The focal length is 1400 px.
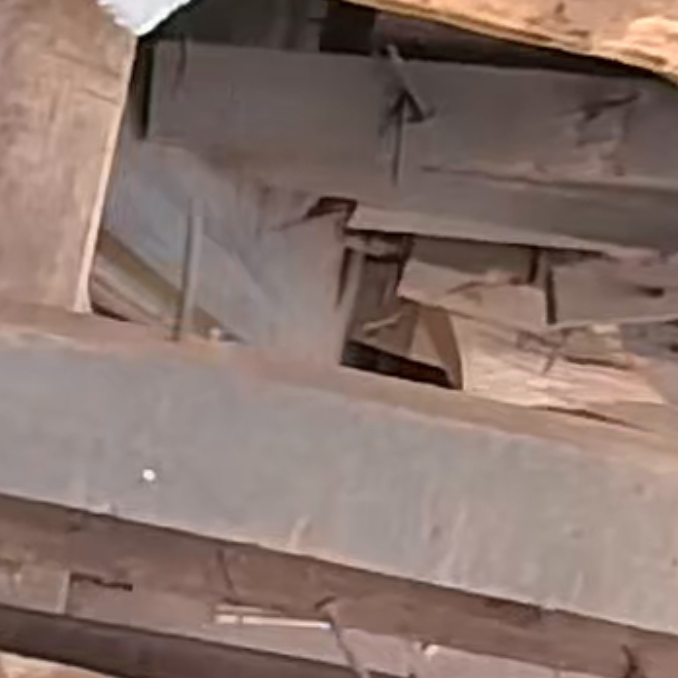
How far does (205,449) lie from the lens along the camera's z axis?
1.070ft

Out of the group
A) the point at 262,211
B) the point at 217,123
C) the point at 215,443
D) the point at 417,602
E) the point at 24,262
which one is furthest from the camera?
the point at 262,211

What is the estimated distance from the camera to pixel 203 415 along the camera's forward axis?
325mm

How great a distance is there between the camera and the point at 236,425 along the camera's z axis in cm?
32.5

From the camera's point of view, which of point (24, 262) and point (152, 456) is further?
point (24, 262)

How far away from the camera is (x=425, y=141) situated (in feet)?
2.321

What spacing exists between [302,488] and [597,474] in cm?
6.9

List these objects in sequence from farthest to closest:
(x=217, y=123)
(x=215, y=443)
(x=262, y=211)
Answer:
(x=262, y=211) → (x=217, y=123) → (x=215, y=443)

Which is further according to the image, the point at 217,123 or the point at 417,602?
the point at 217,123

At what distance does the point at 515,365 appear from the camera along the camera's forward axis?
0.995 m

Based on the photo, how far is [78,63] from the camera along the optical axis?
450mm

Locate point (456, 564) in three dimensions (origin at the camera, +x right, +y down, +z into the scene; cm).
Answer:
(2.7, 5.3, 33.6)

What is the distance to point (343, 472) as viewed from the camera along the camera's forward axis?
330mm

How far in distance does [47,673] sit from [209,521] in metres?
0.052

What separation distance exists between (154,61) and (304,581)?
359 mm

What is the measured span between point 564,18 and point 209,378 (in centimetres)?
17.9

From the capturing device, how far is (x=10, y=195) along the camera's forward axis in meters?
0.438

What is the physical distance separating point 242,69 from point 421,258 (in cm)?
21.3

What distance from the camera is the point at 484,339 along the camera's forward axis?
0.993m

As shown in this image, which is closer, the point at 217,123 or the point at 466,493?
the point at 466,493

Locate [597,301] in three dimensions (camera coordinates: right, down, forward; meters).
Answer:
(0.135, -0.021, 0.751)

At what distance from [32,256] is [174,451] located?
13.4cm

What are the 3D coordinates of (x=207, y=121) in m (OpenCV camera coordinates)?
(-0.075, -0.124, 0.793)
